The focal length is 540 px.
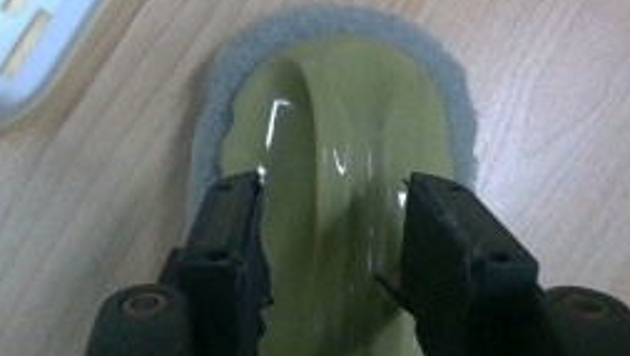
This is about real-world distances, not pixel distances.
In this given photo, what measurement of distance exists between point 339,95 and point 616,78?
0.110m

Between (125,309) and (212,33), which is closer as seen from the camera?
(125,309)

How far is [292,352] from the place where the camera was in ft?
0.407

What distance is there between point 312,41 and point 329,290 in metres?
0.063

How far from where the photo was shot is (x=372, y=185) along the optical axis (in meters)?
0.126

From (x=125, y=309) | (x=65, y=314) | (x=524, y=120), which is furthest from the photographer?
(x=524, y=120)

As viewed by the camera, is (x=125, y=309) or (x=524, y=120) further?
(x=524, y=120)

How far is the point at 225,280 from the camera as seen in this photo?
2.92 inches

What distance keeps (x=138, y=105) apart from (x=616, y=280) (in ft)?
0.531

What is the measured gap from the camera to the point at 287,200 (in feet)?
0.424

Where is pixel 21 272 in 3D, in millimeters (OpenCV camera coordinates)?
(-88, 28, 156)

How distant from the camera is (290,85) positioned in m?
0.133

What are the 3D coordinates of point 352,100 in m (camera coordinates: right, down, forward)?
(0.008, -0.018, 0.127)

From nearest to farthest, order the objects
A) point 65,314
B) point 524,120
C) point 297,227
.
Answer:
point 297,227 → point 65,314 → point 524,120

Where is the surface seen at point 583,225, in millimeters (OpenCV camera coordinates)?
(86, 15, 178)

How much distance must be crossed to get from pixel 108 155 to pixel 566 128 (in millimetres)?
145

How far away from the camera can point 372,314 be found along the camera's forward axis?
12.3cm

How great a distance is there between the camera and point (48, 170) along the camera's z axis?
15.9cm

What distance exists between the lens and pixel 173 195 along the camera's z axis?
0.163 meters

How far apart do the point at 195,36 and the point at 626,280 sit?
0.519 ft

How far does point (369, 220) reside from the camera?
4.70 inches
